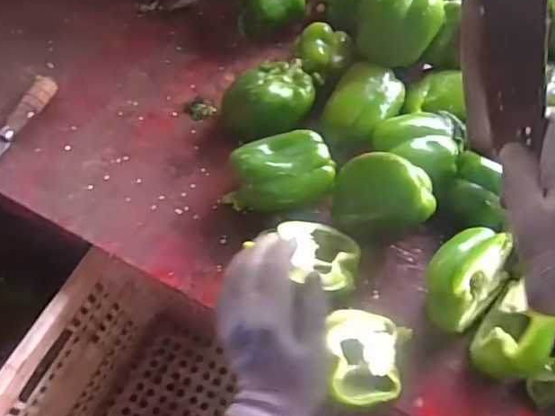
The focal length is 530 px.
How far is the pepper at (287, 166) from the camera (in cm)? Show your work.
Edges: (229, 168), (336, 168)
Real span ≈ 12.0 cm
Span in pixels = 336 − 229 = 107 px
Depth = focal length × real span / span in pixels = 530 × 12.0 / 107 = 59.4 cm
